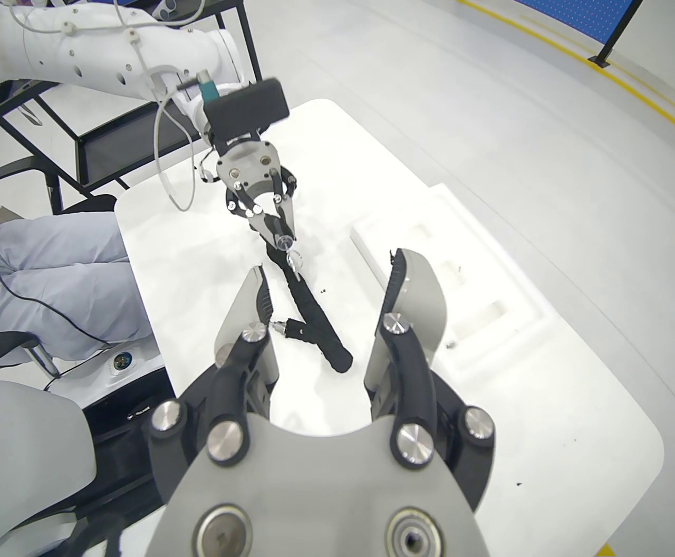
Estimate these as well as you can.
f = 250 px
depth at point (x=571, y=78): 5.4 feet
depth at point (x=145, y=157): 3.0 feet
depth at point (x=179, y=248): 1.6 feet
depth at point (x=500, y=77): 5.5 feet
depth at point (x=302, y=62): 6.1 feet
